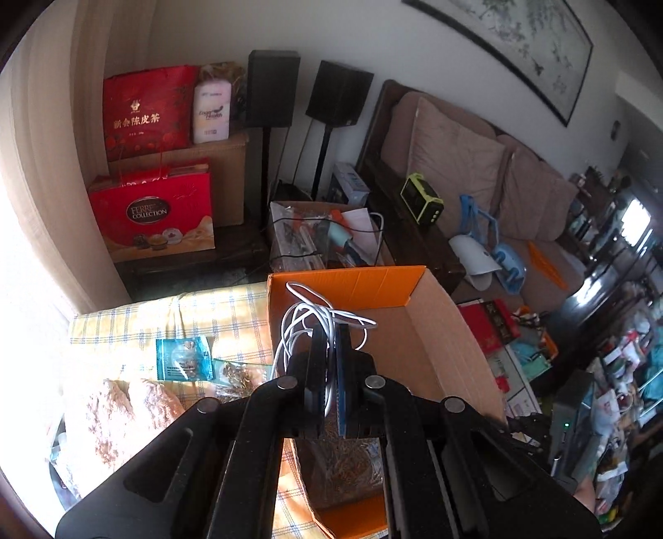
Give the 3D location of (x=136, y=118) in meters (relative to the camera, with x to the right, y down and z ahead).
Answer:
(-0.426, -0.328, 0.372)

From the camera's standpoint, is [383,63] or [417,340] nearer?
[417,340]

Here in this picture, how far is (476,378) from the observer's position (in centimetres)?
28.5

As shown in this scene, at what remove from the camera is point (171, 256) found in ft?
1.972

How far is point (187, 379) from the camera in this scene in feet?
0.866

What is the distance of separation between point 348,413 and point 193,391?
11.03 inches

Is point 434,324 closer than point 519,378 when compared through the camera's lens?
Yes

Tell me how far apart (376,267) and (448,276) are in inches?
12.41

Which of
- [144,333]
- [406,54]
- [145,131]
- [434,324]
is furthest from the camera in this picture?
[406,54]

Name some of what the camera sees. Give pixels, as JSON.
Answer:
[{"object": "white earphone cable", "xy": [322, 320]}]

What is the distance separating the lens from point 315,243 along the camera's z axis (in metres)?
0.721

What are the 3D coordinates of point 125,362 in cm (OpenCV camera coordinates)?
(-27.8, 13.0, 24.9)

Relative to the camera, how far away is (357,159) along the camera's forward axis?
1.052 m

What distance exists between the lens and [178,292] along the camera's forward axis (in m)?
0.630

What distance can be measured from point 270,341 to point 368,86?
838 millimetres

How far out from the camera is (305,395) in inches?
2.95

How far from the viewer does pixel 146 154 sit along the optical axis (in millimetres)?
446

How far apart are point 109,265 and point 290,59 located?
0.662m
